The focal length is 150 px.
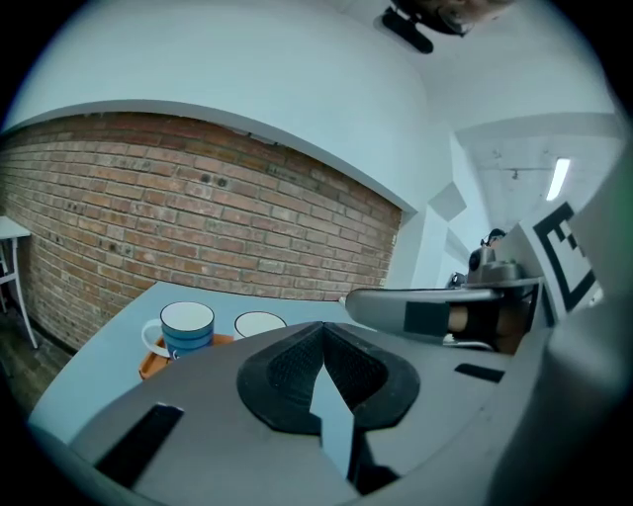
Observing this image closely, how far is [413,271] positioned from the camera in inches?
31.45

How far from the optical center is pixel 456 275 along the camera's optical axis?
1585mm

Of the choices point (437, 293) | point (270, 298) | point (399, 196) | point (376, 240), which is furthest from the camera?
point (376, 240)

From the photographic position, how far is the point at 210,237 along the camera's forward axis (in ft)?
1.625

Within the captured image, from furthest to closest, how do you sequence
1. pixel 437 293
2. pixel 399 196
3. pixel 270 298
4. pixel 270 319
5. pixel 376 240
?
pixel 376 240, pixel 399 196, pixel 270 298, pixel 270 319, pixel 437 293

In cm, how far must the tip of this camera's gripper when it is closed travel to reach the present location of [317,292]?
64.5

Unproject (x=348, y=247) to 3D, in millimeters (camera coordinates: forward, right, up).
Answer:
(781, 155, 21)

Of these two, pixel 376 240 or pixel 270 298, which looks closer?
pixel 270 298

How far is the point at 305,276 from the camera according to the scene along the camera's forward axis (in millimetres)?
695

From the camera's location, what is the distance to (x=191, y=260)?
1.549 feet

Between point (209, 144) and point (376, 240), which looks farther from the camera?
point (376, 240)

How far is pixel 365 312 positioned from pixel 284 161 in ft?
2.193

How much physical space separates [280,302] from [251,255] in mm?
237

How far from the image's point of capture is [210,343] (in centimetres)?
15.9

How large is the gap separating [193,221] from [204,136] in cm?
34.4

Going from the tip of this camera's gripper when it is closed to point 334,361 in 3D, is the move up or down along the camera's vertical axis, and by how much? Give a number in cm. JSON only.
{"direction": "down", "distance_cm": 2.1}

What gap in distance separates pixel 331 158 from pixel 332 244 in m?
0.393

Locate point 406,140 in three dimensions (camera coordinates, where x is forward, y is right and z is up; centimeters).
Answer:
(69.7, 52.5, 66.6)

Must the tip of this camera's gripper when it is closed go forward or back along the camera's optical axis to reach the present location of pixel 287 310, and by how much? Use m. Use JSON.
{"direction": "forward", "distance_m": 0.458}

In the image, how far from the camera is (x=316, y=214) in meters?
0.675

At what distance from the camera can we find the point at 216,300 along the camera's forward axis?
0.468m

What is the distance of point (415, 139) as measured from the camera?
0.734m

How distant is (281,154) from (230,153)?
0.679 ft

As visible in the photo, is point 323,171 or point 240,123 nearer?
point 240,123

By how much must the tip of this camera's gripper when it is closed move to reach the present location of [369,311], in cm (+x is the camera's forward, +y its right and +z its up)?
(-2.3, 2.3, 1.6)

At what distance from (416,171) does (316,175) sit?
2.102 ft

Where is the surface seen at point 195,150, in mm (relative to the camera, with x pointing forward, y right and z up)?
(410, -477, 390)
